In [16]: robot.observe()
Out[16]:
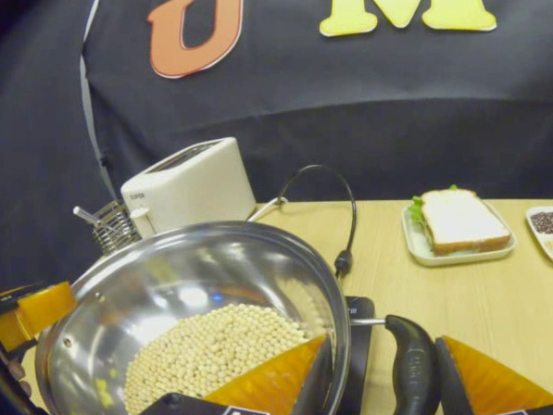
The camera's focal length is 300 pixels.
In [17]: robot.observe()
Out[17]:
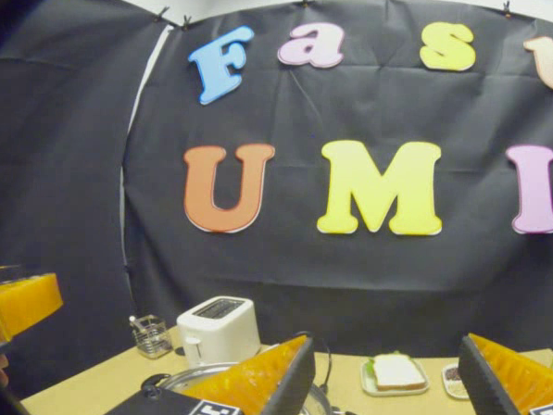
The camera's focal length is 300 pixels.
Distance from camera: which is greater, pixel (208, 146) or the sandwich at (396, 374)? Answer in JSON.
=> {"result": "pixel (208, 146)"}
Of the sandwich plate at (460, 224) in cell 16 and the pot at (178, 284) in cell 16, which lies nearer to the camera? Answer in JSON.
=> {"result": "pot"}
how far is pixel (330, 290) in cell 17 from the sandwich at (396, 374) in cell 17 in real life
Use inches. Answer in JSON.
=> {"result_in": 13.8}
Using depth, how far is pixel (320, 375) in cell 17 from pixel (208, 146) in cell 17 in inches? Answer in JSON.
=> {"result_in": 31.9}
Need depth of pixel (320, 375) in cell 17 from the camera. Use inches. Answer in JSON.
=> {"result_in": 22.8}
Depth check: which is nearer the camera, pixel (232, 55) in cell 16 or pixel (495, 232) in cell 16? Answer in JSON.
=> {"result": "pixel (495, 232) in cell 16"}
